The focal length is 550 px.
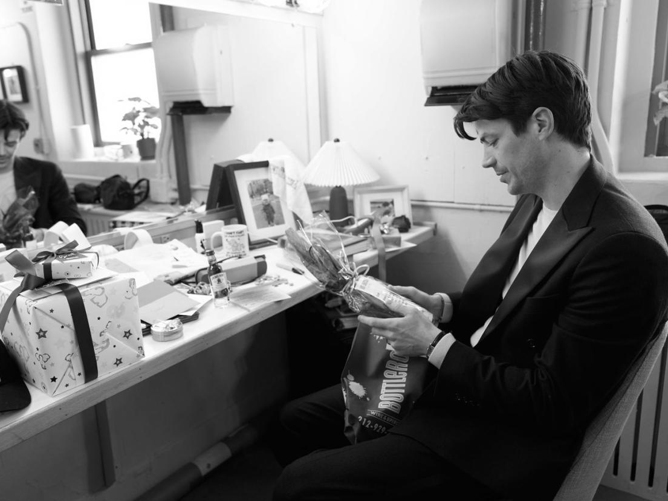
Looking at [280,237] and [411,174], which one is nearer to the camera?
[280,237]

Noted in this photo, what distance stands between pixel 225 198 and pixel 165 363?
3.59ft

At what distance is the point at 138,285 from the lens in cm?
146

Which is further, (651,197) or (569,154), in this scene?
(651,197)

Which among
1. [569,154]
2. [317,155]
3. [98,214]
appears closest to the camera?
[569,154]

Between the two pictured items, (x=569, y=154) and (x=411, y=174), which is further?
(x=411, y=174)

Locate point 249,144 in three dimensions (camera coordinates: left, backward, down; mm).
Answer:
(389, -2534, -488)

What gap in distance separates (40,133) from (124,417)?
3.35 ft

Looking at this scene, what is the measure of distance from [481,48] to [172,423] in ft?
5.94

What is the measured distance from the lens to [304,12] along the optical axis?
98.3 inches

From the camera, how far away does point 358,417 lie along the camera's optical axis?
1285 mm

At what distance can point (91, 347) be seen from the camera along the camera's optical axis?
1.07 metres

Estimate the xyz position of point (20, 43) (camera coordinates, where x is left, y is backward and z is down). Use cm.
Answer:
(105, -185, -69)

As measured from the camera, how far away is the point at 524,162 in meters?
1.14

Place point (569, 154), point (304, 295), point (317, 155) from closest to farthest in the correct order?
point (569, 154)
point (304, 295)
point (317, 155)

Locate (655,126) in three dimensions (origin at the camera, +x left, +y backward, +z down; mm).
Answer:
(-1277, -2197, -492)

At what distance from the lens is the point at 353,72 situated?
2.58 m

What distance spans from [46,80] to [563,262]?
182 cm

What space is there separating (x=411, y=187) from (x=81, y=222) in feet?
4.63

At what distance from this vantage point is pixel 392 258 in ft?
8.84

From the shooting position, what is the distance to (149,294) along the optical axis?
4.76 feet

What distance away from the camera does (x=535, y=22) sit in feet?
6.81

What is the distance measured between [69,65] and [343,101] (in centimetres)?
119
